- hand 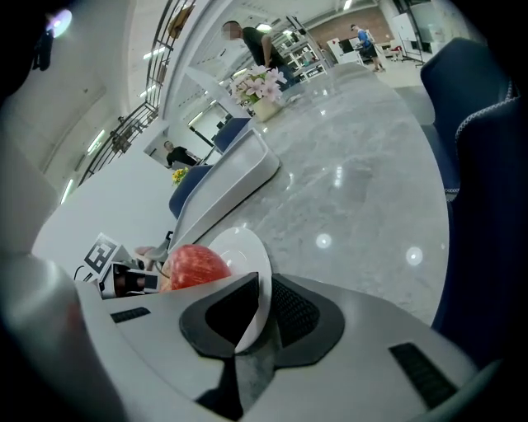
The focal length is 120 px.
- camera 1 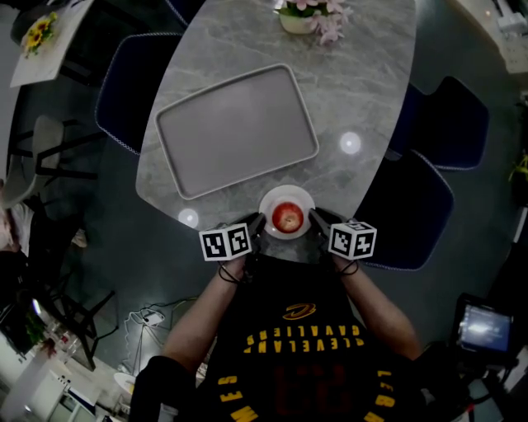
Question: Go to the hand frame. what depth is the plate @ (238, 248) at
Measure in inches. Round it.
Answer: The camera is 6 inches from the plate @ (238, 248).

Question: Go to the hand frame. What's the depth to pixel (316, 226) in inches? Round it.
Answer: 4 inches.

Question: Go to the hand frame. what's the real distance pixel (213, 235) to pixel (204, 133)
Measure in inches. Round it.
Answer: Best guess: 220 inches.

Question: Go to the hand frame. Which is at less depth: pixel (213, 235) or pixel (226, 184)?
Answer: Pixel (213, 235) is closest.

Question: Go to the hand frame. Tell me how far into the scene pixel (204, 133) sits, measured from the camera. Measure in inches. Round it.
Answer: It's 163 inches away.

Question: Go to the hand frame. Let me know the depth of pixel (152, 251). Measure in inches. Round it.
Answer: About 46 inches from the camera.

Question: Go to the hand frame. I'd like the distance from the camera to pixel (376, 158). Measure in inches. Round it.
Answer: 4 inches.

